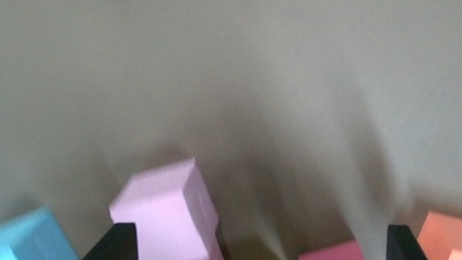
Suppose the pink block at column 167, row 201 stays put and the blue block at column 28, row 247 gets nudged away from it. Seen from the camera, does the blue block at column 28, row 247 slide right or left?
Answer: left
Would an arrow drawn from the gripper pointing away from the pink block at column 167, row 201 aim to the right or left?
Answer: right
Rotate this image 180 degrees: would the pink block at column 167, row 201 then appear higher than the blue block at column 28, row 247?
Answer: no
